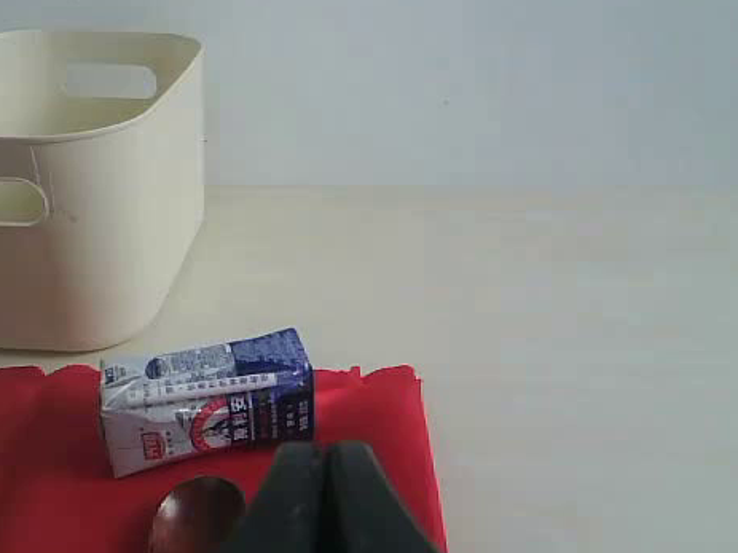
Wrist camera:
the spot at <59, 367> depth (from camera) = 46.1 cm
greater camera distance (the spot at <24, 51>, the spoon at <190, 521>) = The spot at <24, 51>
the spoon at <190, 521>–the spot at <139, 67> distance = 40.7 cm
the spot at <139, 67> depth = 62.6 cm
distance camera to the spot at <117, 474> = 37.5 cm
Euclidean the spot at <716, 206>–the spot at <580, 360> = 28.7 cm
sensor-to-spot at <580, 360> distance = 48.4 cm
measured depth of the spot at <190, 244> = 56.9 cm
